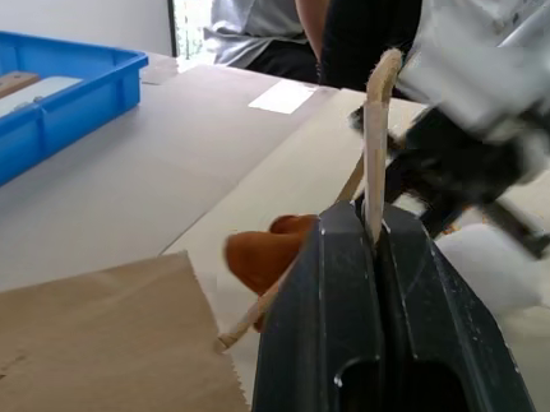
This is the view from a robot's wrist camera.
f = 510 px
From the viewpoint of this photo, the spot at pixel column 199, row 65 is 31.9 inches away.
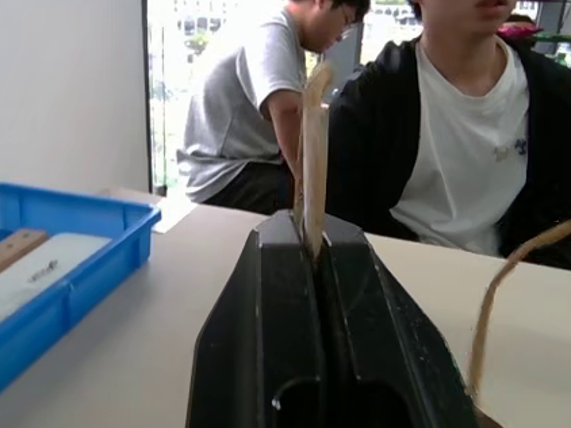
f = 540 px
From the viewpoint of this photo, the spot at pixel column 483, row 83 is 36.2 inches away.
